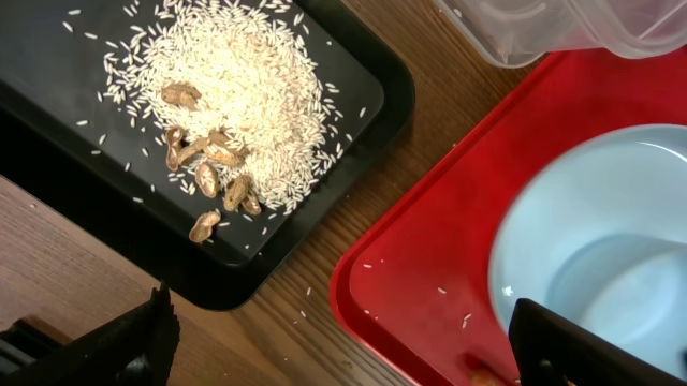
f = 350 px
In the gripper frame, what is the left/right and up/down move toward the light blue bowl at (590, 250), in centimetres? right by 18.0 and down by 7.5
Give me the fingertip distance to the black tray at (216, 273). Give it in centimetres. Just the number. 17.3
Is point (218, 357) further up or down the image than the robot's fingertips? down
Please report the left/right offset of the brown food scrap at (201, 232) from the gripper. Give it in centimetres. left by 9.7
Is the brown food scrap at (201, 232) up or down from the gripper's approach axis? down
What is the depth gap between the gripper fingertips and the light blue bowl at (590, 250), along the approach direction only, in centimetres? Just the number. 13.7
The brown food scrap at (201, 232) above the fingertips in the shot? yes
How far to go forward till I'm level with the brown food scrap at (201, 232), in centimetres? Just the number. 13.1
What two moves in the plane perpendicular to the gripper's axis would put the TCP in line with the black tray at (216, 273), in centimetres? left by 8.8 and down by 8.5
